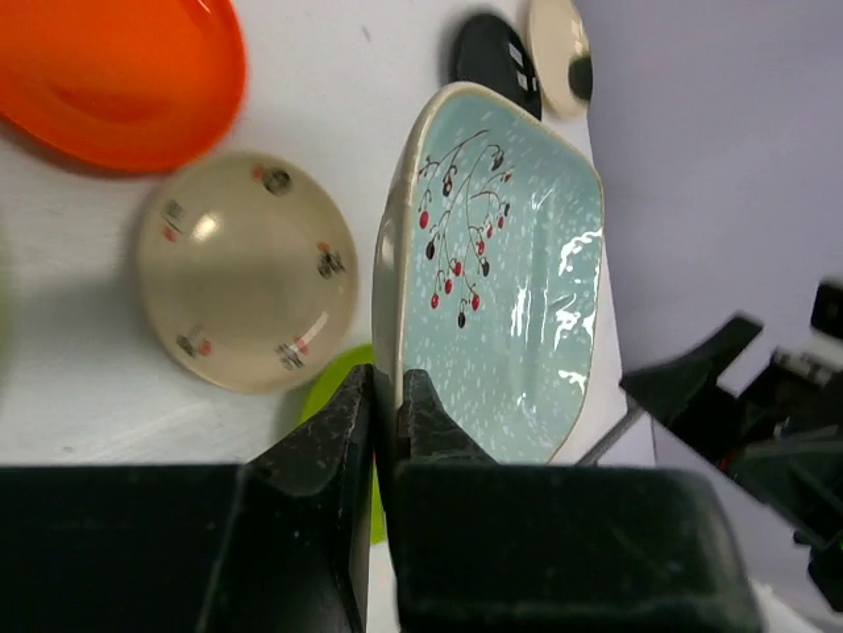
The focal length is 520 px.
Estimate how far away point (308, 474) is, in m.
0.07
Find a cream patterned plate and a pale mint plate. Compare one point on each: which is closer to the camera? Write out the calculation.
Cream patterned plate: pixel (244, 271), depth ≈ 33.2 cm
Pale mint plate: pixel (507, 290), depth ≈ 20.4 cm
Compare the depths: 20.4 < 33.2
Closer to the camera: pale mint plate
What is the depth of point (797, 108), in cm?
58.6
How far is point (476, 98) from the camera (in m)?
0.16
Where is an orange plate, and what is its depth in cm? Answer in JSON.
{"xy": [119, 65], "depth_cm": 27.6}
